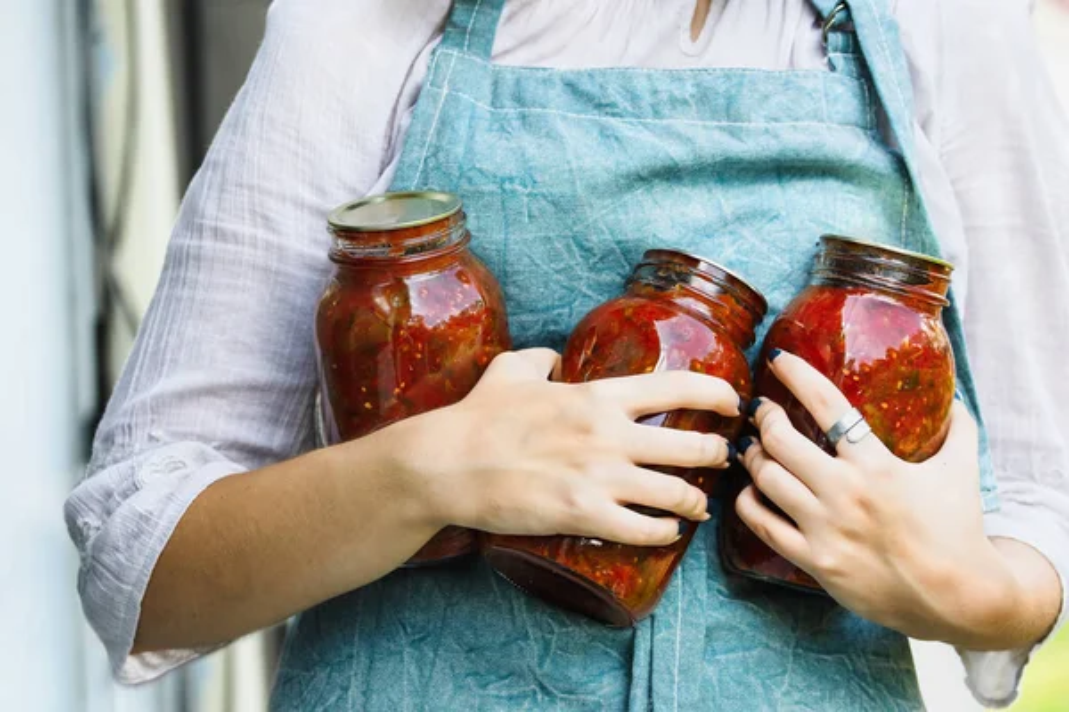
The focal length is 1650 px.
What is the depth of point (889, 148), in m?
0.888
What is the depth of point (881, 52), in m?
0.879
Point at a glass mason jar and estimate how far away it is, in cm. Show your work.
Pixel: (405, 321)
Opposite edges: (405, 193), (412, 563)
Size in pixels = √((412 − 405)² + (563 − 193)²) = 370 px
True size ≈ 17.7 cm
Distance = focal length × true size ÷ size in pixels = 1650 × 17.7 ÷ 370 = 78.9 cm
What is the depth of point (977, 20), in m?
0.907
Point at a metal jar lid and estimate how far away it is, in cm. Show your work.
Pixel: (394, 212)
Opposite edges: (328, 221), (462, 203)
Size in pixels = √((462 − 328)² + (221 − 203)²) = 135 px
True size ≈ 6.5 cm
Distance = focal length × true size ÷ size in pixels = 1650 × 6.5 ÷ 135 = 79.4 cm
